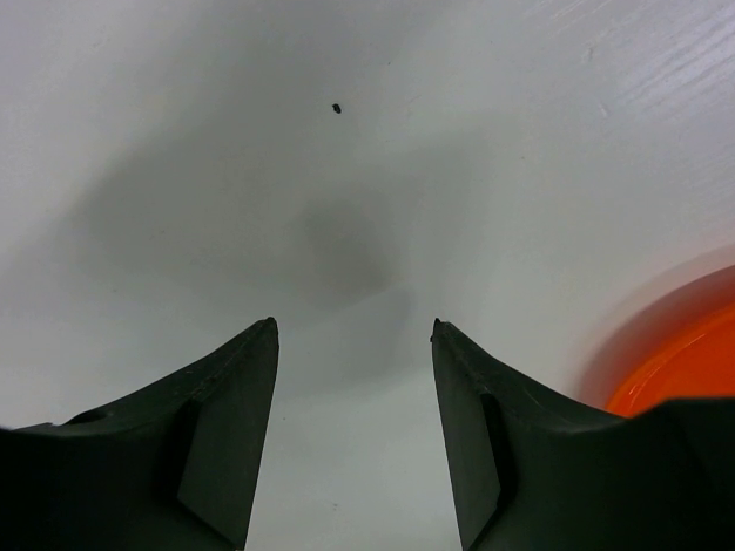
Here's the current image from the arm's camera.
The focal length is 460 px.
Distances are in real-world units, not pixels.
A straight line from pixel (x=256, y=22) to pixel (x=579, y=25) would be 3.3 inches long.
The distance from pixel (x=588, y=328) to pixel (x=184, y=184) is 6.1 inches.
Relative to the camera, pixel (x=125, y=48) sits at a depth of 5.1 inches.
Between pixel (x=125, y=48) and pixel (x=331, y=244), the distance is 3.3 inches.
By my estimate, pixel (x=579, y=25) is 4.5 inches from the camera.
